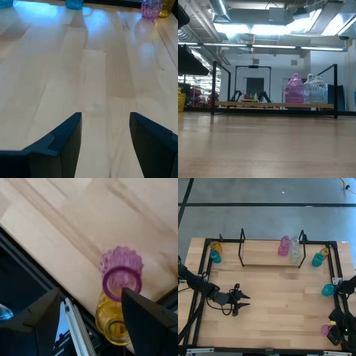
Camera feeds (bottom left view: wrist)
**Please give the three-axis offset from the jaws to the yellow vase near (112, 321). No need to be exact.**
Right 3 centimeters, down 7 centimeters and forward 6 centimeters.

